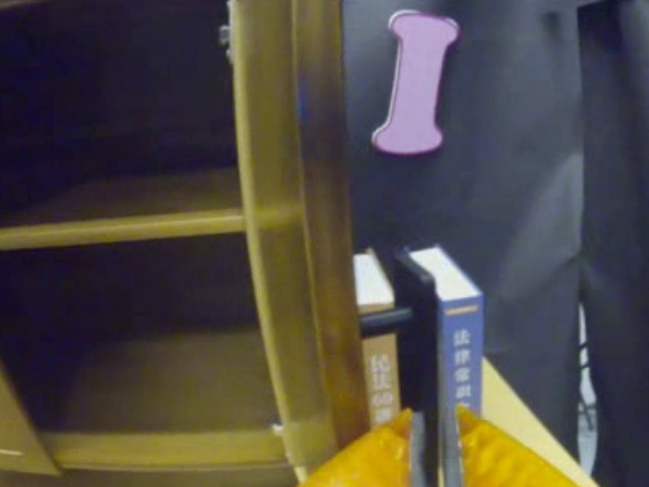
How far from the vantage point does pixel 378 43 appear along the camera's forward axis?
0.970m

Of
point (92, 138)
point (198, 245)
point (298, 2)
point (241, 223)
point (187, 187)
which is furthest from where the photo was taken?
point (198, 245)

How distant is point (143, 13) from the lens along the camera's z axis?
1.599ft

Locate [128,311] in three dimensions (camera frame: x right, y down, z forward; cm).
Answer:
(-31.2, 12.2, 78.6)

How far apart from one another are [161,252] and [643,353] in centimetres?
85.3

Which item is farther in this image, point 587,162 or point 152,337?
point 587,162

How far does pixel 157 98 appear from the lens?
0.638 meters

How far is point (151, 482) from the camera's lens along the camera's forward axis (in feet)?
1.871

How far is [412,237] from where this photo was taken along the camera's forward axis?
44.17 inches

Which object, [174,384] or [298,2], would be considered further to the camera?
[174,384]

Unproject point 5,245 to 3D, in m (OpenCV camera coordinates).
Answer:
(-0.280, 0.008, 0.398)

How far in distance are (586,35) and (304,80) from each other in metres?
1.005

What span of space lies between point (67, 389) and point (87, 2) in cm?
52.6

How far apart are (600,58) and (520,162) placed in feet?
1.036

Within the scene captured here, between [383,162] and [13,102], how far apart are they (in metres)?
0.716

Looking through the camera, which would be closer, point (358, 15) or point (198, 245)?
point (198, 245)

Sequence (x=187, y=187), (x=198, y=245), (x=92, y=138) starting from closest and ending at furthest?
(x=187, y=187) → (x=92, y=138) → (x=198, y=245)

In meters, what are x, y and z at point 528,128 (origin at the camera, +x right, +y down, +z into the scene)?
(0.430, -0.278, 1.031)

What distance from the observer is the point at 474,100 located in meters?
1.017

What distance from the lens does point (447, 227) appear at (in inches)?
43.75

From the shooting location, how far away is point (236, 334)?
783 millimetres

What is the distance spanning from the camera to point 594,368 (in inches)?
42.31

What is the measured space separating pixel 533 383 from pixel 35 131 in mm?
1241
